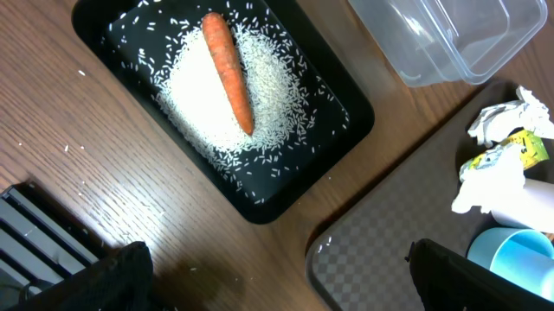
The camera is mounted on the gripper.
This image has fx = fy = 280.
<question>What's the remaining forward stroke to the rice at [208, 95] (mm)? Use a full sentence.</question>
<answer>Along the gripper's pointing direction, the rice at [208, 95] lies ahead of the fingertips by 230 mm.</answer>
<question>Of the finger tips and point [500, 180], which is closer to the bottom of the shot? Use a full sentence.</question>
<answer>The finger tips are closer to the bottom edge than point [500, 180].</answer>
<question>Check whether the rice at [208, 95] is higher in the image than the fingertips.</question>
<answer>Yes.</answer>
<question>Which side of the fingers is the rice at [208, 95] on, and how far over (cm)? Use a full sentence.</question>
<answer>To line the gripper up with the rice at [208, 95], it needs to move 7.6 cm to the left.</answer>
